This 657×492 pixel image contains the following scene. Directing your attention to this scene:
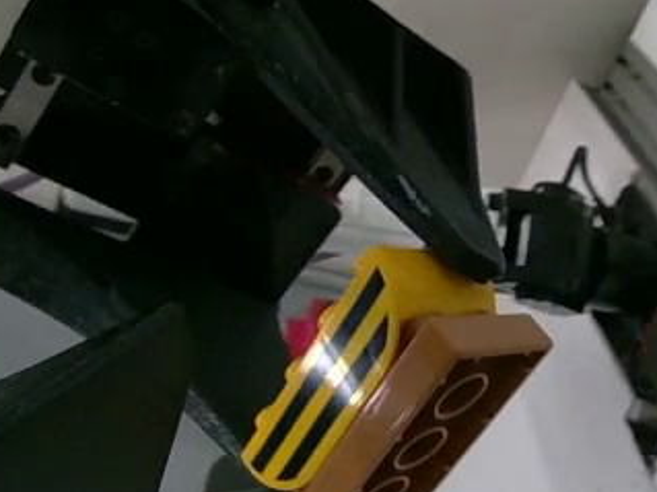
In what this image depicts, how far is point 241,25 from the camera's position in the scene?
0.601 feet

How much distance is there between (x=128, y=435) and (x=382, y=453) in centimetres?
4.9

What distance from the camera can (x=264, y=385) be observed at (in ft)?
0.69

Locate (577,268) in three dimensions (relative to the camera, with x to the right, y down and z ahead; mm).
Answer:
(174, 16, 548)

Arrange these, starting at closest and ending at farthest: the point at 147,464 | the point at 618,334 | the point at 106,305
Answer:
1. the point at 147,464
2. the point at 106,305
3. the point at 618,334

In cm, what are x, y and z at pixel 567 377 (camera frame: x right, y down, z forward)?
(21.7, 12.0, 71.6)

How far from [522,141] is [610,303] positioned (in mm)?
316

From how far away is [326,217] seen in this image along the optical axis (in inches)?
9.69

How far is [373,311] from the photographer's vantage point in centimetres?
15.5

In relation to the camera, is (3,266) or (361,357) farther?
(3,266)

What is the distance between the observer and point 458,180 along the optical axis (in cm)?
19.0

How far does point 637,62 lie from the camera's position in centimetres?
71.9

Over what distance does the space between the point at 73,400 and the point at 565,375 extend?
0.67 m

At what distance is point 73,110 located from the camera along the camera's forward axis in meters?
0.23

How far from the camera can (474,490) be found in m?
0.86

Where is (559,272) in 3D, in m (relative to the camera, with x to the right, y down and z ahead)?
(0.160, 0.019, 0.547)

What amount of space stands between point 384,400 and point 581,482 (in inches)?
22.40

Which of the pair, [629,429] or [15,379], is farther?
[629,429]

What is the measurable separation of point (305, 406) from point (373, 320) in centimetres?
2.7

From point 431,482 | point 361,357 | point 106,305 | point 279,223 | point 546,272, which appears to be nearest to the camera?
point 361,357

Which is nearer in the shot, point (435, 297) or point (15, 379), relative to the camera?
point (15, 379)

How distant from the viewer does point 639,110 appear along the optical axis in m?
0.70

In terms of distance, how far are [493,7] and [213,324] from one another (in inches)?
25.24
